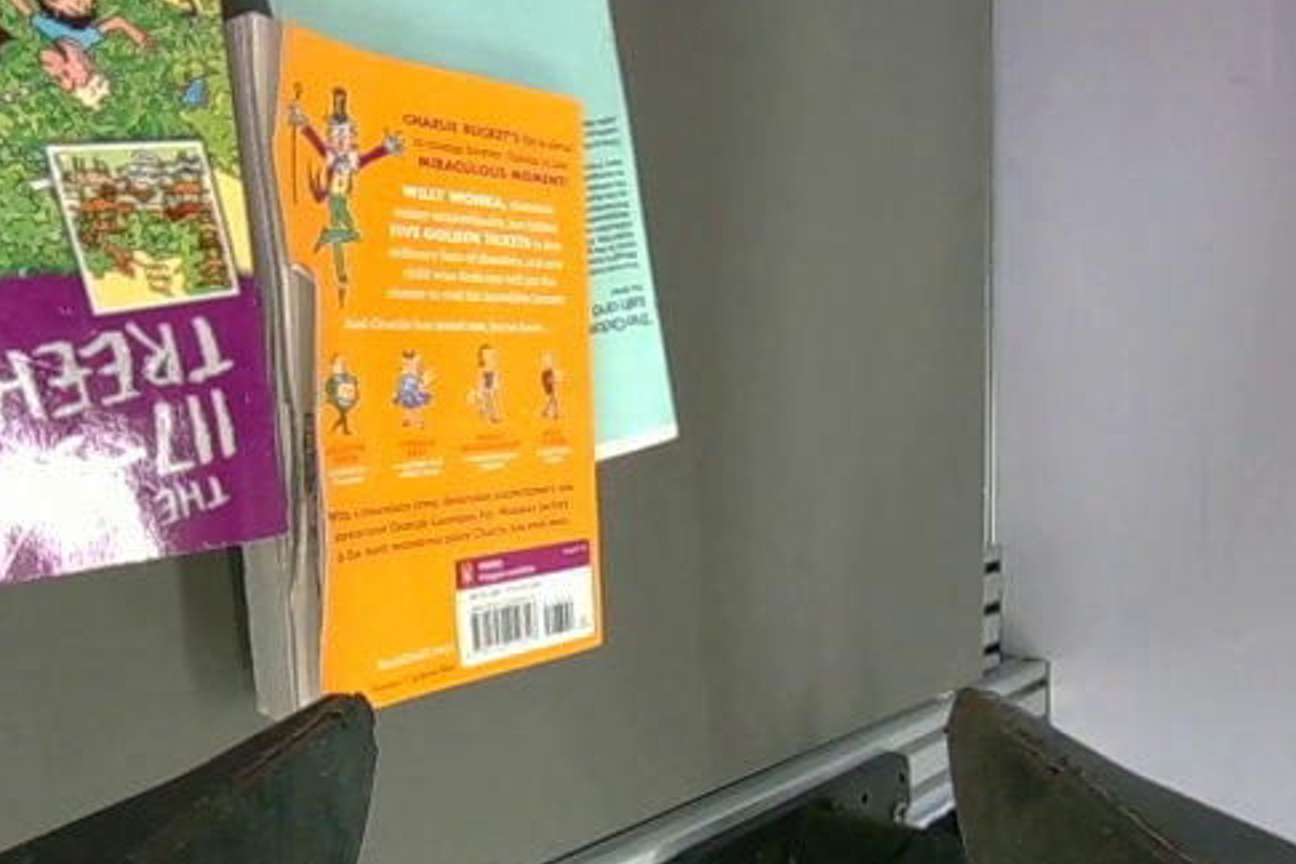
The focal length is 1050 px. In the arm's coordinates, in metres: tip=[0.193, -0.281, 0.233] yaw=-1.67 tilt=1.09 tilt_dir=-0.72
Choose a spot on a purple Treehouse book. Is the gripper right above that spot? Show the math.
Purple Treehouse book: at (30, 382)
Spot straight below the gripper: (99, 620)
Error right in the image ~ -0.030 m
Error up in the image ~ 0.060 m
Image right, in the arm's axes = (cos(yaw), sin(yaw)) = (cos(-1.67), sin(-1.67)) = (-0.099, -0.995)
Image up, in the arm's axes = (-sin(yaw), cos(yaw)) = (0.995, -0.099)
Move = error right * image right + error up * image up = -0.030 * (-0.099, -0.995) + 0.060 * (0.995, -0.099) = (0.063, 0.024) m
Target = tip + move = (0.193, -0.281) + (0.063, 0.024) = (0.256, -0.257) m
Length of the move = sqrt(0.063**2 + 0.024**2) = 0.067 m
Lined up (within 0.02 m)? 0.067 >= 0.02, so no
